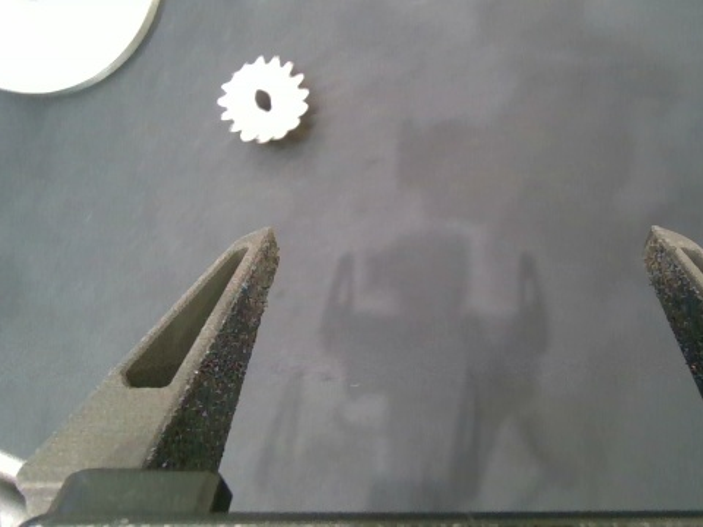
### Which half of the frame is the better place to drop a tool that must not touch the white disc, right or left? Format: JSON
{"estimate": "right"}

### If the photo were rotated 180 degrees, would the white disc be to the right or left of the gear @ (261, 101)? Format: JSON
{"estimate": "right"}

